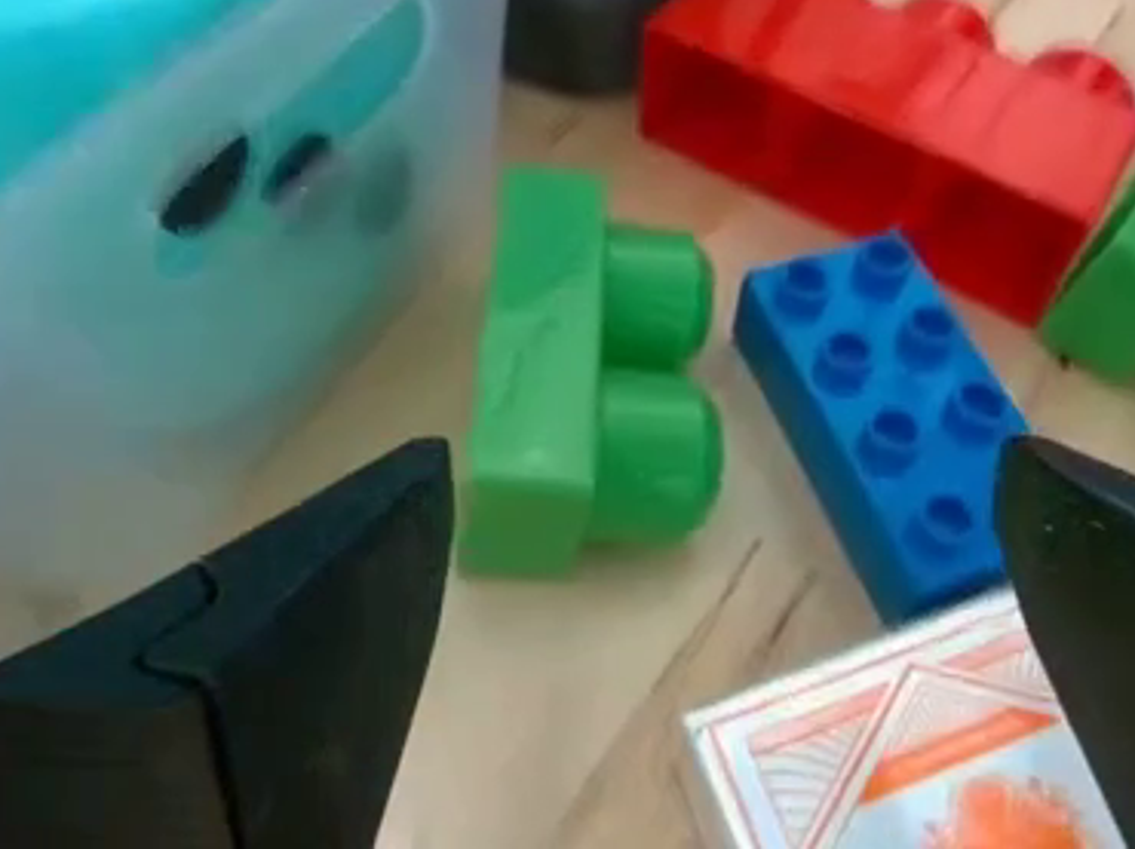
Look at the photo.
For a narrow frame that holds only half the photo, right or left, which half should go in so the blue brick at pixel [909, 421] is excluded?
left
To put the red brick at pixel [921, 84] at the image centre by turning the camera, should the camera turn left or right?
right
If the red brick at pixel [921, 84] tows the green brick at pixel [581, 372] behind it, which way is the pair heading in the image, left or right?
right
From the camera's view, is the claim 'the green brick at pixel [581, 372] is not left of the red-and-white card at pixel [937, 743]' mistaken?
yes
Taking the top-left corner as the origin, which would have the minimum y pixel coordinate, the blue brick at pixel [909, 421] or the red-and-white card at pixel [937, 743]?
the blue brick
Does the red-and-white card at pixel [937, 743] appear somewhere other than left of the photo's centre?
yes
